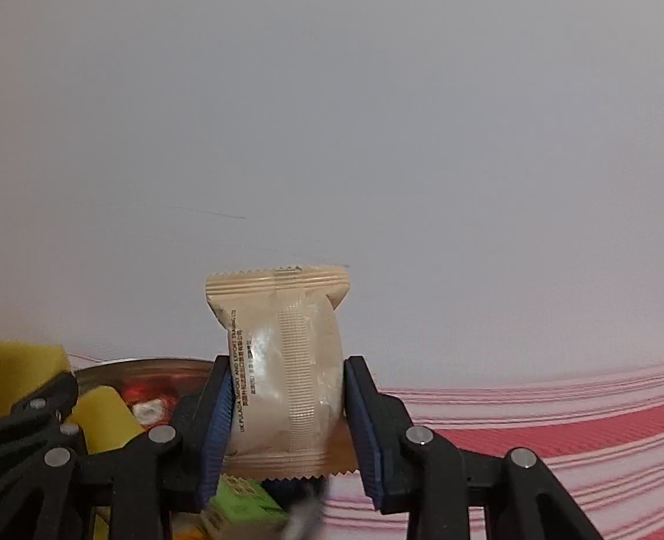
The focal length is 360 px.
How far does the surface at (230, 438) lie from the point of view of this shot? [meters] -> Somewhere near 0.097m.
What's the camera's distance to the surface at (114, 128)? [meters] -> 0.342m.
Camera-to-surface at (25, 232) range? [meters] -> Its depth is about 0.393m.
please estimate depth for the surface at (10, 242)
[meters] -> Close to 0.400m.
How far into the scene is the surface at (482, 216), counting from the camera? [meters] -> It's roughly 0.342m from the lens.
